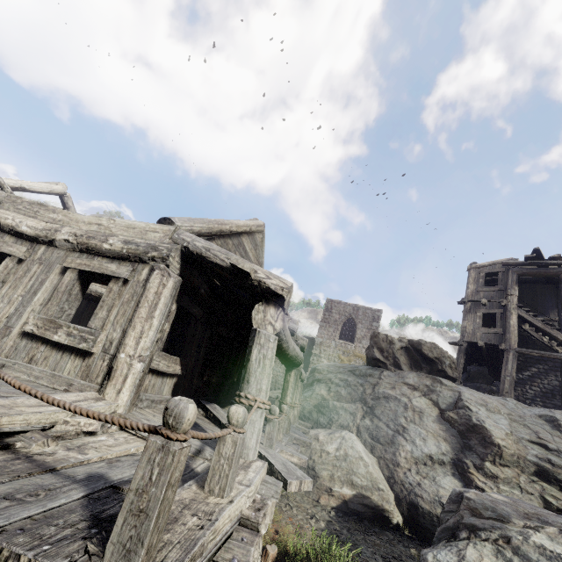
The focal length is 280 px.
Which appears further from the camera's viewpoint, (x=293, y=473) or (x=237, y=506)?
(x=293, y=473)

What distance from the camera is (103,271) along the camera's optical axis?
4824 millimetres

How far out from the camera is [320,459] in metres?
10.2

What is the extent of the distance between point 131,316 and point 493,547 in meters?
6.73

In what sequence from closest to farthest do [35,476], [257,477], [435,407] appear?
[35,476], [257,477], [435,407]

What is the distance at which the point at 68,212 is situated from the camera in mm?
5711

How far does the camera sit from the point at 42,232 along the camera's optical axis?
544cm

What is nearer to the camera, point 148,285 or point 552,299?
point 148,285

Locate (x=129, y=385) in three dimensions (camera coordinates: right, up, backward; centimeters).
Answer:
(-217, -150, -402)

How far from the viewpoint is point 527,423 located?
10.5m

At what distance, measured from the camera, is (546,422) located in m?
10.6

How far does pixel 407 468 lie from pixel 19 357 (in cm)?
1175

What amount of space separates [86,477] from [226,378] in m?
6.19

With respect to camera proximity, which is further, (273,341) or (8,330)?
(8,330)

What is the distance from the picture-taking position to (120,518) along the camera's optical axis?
143 cm

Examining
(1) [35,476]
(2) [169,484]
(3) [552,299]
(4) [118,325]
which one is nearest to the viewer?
(2) [169,484]

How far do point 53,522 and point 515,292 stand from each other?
21317mm

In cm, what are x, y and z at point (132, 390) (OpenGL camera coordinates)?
(-214, -157, -405)

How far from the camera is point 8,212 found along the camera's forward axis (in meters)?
5.94

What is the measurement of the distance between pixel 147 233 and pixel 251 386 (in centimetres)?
342

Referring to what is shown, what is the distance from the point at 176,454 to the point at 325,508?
10108 mm

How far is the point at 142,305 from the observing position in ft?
14.6

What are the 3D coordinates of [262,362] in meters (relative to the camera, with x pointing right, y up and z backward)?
(-0.27, -1.16, -4.02)
